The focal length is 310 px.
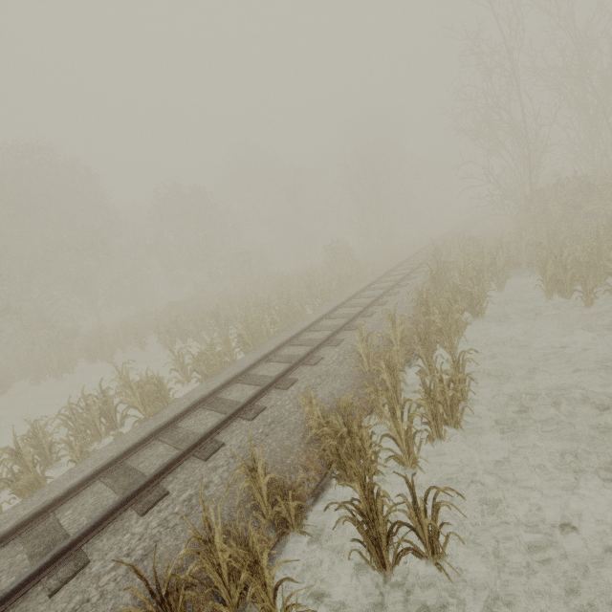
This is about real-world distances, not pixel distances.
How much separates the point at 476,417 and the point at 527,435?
913 millimetres

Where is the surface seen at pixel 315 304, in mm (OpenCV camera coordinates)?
(513, -81, 17266)

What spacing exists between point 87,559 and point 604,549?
264 inches

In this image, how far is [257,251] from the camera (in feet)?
106

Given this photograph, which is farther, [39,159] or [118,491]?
[39,159]

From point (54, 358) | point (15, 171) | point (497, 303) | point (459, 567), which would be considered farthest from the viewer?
point (15, 171)

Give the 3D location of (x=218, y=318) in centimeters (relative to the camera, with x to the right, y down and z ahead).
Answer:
(-463, 68, 1619)

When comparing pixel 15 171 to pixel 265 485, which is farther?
pixel 15 171

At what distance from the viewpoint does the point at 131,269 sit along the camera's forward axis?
28.5 m

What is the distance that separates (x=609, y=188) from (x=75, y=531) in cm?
2176

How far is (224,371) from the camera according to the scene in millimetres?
10438

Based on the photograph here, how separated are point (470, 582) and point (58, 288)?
30.7 meters

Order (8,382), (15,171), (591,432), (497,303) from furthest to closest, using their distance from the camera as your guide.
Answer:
(15,171) → (8,382) → (497,303) → (591,432)

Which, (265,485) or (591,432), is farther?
(591,432)

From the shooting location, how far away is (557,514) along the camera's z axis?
417 cm

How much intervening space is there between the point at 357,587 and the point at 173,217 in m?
31.6

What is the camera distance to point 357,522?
12.1 feet

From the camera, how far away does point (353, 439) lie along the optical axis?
506 centimetres

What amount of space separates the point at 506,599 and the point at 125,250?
32.9m

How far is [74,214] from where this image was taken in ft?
82.3

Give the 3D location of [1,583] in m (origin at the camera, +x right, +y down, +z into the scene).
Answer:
(-4.35, 3.96, 4.37)

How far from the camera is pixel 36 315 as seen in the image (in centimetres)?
2277
